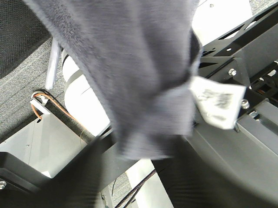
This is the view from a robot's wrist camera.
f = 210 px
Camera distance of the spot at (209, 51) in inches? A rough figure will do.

17

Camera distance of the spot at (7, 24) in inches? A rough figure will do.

8

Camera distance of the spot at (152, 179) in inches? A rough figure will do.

16

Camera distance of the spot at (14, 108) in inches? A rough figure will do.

41

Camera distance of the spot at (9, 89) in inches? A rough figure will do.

39

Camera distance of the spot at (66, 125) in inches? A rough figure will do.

45

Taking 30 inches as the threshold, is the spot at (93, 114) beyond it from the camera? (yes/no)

no

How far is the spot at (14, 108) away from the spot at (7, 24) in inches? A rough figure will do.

38

